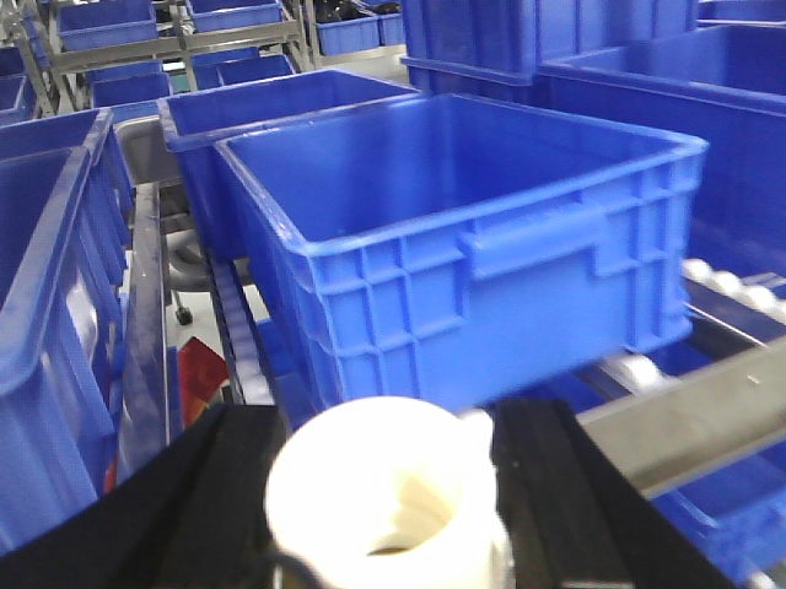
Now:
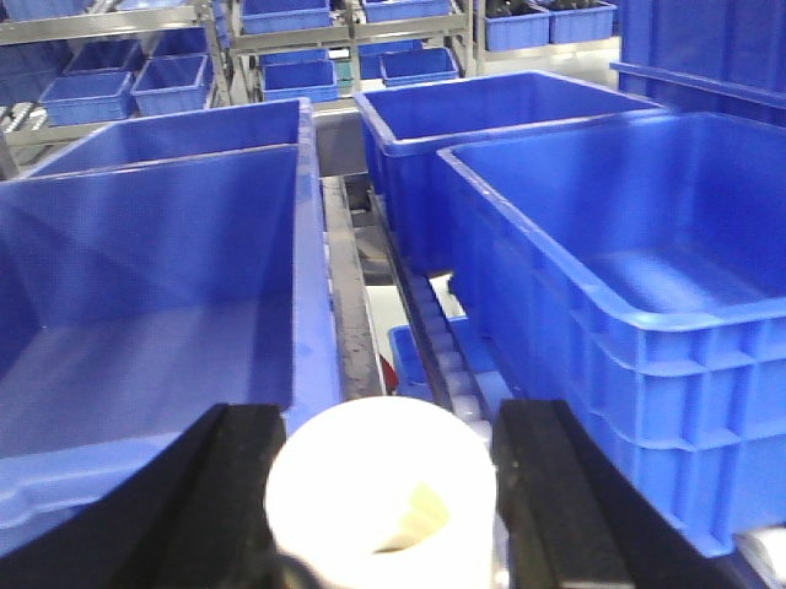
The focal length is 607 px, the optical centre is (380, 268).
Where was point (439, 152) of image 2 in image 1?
[215, 144]
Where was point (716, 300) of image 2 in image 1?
hidden
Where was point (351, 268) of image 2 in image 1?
[153, 263]
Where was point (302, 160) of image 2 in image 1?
[70, 160]
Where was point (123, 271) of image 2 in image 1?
out of view
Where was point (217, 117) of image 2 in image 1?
[15, 131]
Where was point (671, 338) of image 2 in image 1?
[337, 261]
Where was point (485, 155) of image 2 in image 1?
[258, 143]
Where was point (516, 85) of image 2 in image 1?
[317, 83]
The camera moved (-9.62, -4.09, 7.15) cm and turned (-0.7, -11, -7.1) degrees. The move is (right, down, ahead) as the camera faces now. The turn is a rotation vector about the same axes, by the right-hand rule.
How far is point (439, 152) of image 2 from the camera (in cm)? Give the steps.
Same point in image 1: (215, 144)
Lens distortion: small
Without the rotation = (215, 144) rotated by (0.7, 11, 7.1) degrees = (351, 128)
Parallax in x = 351 - 439 = -88 px
Pixels from centre = 351 - 380 = -29 px
Depth = (focal length * move right - pixels from centre * move ahead) / parallax = (607 * (-9.62) - (-29) * 7.15) / (-88) = (-5839.34 - (-207.35)) / (-88) = -5631.99 / (-88) = 64.0 cm
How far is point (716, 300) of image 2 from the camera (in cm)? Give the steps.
Same point in image 1: hidden, so can't triangulate
Depth: about 64.7 cm
